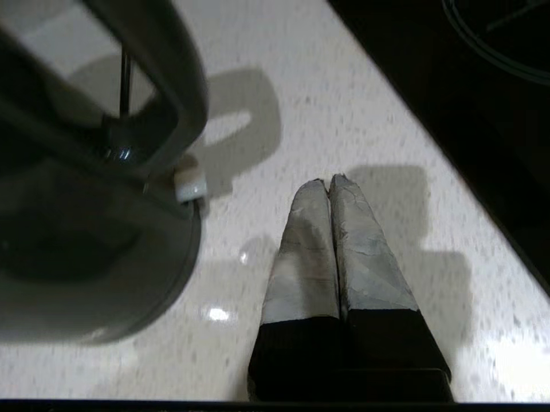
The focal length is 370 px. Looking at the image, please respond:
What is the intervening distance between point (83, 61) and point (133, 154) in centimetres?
21.9

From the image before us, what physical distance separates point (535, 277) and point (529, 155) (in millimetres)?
78

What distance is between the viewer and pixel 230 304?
0.801 feet

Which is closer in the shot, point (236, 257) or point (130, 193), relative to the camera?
point (130, 193)

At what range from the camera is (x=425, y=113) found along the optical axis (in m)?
0.251

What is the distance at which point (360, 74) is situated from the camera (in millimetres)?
275

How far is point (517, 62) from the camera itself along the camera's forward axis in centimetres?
25.1

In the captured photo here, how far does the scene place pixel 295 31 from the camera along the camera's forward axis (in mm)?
298

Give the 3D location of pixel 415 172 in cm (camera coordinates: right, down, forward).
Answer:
(9.5, -2.3, 24.5)

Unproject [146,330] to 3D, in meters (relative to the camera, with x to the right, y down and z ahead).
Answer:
(-0.085, 0.083, 0.250)

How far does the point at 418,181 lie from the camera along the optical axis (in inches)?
9.58

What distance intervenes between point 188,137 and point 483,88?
20.8 cm

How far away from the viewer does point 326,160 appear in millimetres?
261

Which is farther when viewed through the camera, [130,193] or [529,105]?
[529,105]

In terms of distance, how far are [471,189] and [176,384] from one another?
0.226 metres

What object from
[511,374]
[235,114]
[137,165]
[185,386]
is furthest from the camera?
[235,114]

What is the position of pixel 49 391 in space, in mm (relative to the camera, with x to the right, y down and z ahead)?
(-148, 122, 248)

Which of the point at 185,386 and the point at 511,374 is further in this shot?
the point at 185,386

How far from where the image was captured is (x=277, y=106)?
0.281 meters

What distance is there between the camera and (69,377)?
249 millimetres

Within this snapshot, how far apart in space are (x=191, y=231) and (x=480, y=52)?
0.240 m

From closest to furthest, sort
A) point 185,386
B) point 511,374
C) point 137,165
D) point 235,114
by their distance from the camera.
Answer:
point 137,165 < point 511,374 < point 185,386 < point 235,114

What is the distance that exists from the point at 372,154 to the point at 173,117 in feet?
0.489
